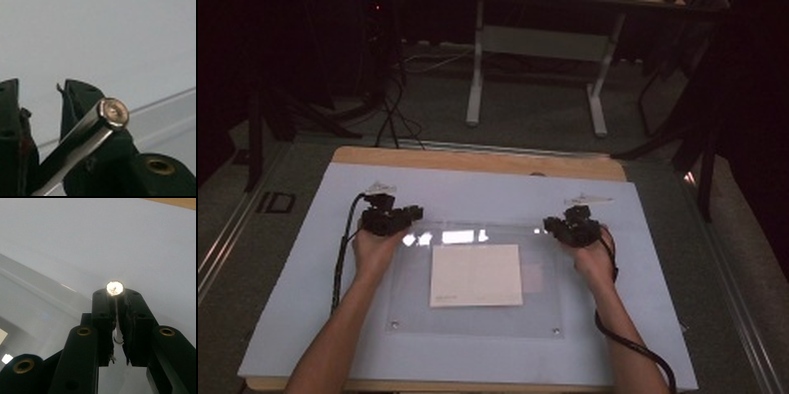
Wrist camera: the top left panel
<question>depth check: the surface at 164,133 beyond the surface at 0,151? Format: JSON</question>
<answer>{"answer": true}</answer>
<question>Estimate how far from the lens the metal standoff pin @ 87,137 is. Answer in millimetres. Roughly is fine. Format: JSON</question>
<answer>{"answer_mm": 80}</answer>
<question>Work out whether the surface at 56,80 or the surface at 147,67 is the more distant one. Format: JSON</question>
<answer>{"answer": "surface at 147,67"}</answer>
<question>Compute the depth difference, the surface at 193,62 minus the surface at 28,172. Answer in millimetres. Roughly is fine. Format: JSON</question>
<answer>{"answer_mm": 174}</answer>
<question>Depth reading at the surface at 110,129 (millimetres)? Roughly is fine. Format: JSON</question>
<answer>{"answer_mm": 79}</answer>
